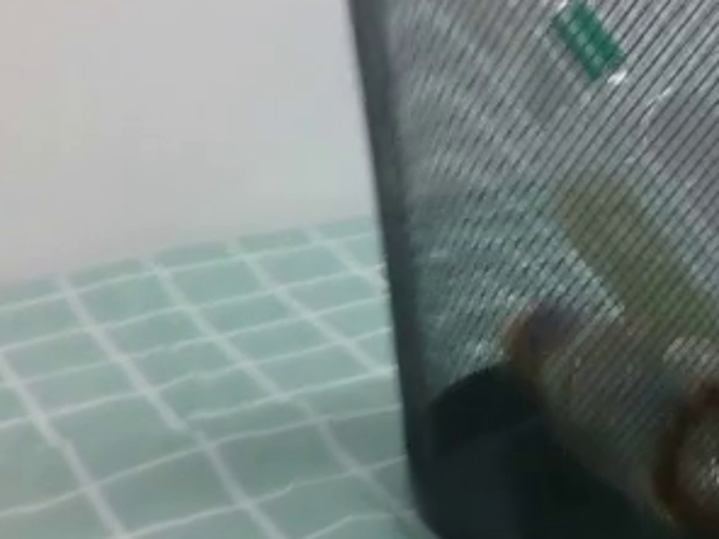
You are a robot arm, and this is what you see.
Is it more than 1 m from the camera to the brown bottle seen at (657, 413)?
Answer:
No
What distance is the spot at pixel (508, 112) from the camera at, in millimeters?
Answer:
421 mm
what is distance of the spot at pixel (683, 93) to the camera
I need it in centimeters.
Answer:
40.1 cm
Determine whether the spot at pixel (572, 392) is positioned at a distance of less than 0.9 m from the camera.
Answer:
Yes
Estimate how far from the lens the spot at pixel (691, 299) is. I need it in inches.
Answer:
16.7 in
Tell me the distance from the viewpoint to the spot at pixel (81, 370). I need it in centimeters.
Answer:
66.1 cm
